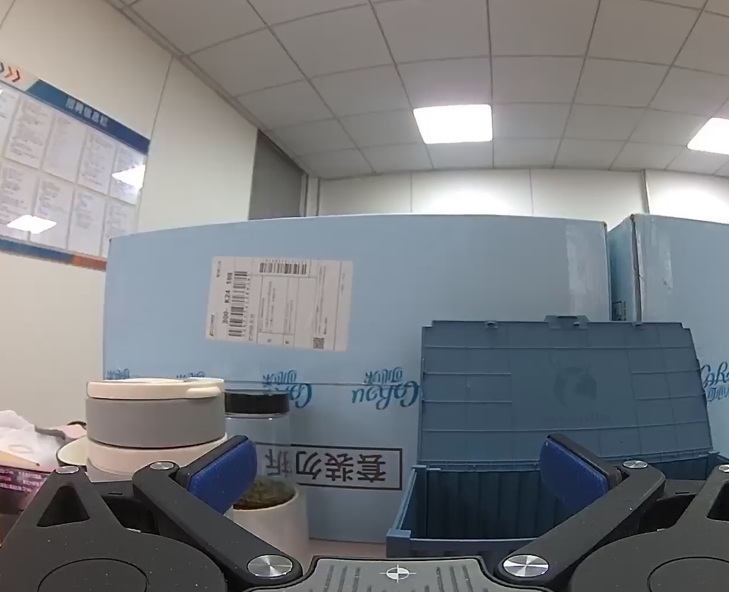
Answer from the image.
[request] Estimate depth: the jar seen at 257,424. Measure in feet.
[reply] about 0.9 feet
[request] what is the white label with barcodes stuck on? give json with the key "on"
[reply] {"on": "the large light blue cardboard box"}
[request] Assess if the spot at 363,24 is at a larger distance from the camera than the spot at 62,218.
[reply] yes
[request] The spot at 535,203 and the open blue box seen at 516,491: which is further from the camera?
[reply] the spot at 535,203
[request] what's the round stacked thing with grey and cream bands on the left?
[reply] a round lidded food container
[request] Give me the direct distance from the spot at 533,312 to the open blue box seen at 516,491. Measure in feet.
[reply] about 0.5 feet
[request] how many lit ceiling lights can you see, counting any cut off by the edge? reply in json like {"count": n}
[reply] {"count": 2}
